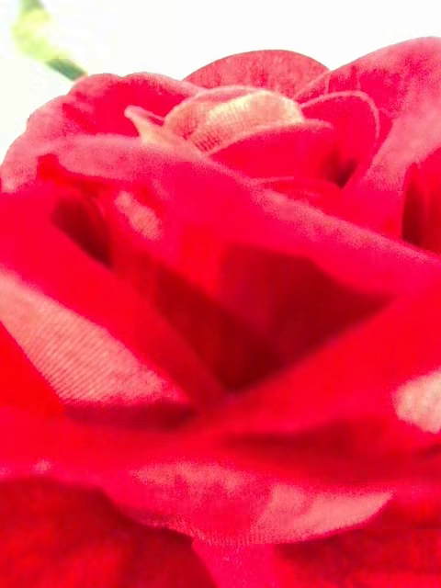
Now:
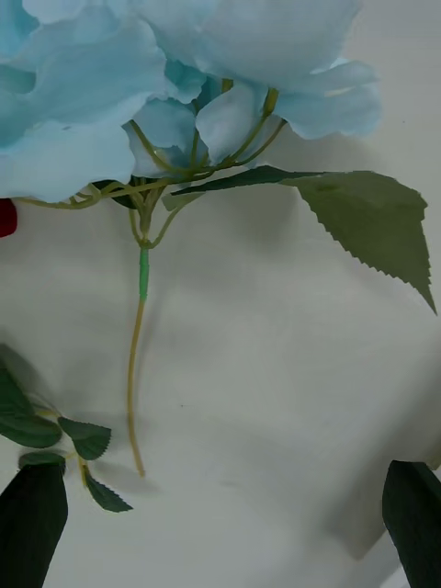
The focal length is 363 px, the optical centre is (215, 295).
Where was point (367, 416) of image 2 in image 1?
out of view
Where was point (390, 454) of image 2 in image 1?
out of view
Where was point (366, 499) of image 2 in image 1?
out of view
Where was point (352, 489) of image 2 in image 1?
out of view
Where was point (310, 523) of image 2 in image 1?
out of view
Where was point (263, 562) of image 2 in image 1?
out of view
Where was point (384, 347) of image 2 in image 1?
out of view
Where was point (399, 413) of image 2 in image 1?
out of view
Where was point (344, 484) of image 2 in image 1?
out of view
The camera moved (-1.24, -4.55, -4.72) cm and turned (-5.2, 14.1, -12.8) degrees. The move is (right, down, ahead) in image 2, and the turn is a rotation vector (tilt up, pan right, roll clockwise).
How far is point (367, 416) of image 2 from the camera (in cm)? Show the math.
In image 1: out of view, so can't triangulate
Depth: about 21.5 cm
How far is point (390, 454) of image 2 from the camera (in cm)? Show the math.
In image 1: out of view, so can't triangulate
Depth: about 22.4 cm
